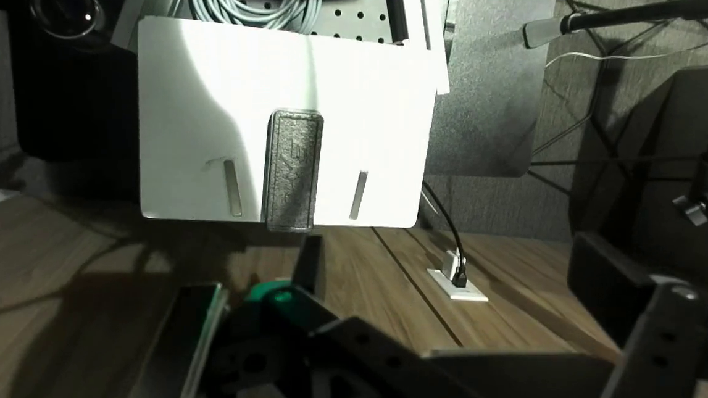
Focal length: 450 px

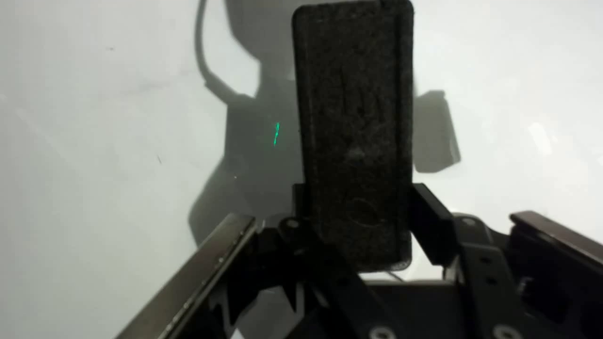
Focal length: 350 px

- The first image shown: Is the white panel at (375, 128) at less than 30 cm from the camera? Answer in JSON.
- {"value": false}
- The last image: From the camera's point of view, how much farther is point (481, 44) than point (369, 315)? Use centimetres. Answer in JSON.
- {"value_cm": 18.1}
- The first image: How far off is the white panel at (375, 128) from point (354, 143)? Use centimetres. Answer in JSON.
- {"value_cm": 2.8}
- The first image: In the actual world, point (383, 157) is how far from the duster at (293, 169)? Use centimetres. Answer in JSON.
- {"value_cm": 9.9}
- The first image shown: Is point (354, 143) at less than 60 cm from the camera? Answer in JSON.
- {"value": true}
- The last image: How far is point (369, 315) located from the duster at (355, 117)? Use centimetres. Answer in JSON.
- {"value_cm": 9.3}
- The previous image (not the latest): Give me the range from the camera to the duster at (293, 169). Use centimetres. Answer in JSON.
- {"value_cm": 47.9}
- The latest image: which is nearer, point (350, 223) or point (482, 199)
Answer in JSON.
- {"value": "point (350, 223)"}
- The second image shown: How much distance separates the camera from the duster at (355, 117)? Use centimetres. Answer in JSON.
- {"value_cm": 14.9}
